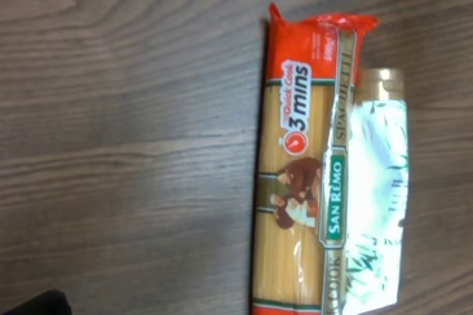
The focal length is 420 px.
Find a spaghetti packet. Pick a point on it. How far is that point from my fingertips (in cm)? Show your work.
Where the fingertips would meet: pixel (280, 314), depth ≈ 9.5 cm
Spaghetti packet: pixel (315, 43), depth ≈ 33.3 cm
Ahead = object depth - fingertip depth = 33.3 - 9.5 = 23.8 cm
Right of the fingertips ≈ 2.6 cm
Down from the fingertips ≈ -13.2 cm
Distance = sqrt(ahead^2 + right^2 + down^2) = sqrt(23.8^2 + 2.6^2 + (-13.2)^2) = 27.3 cm
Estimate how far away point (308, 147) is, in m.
0.337
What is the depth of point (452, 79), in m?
0.412
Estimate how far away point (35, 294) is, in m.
0.324
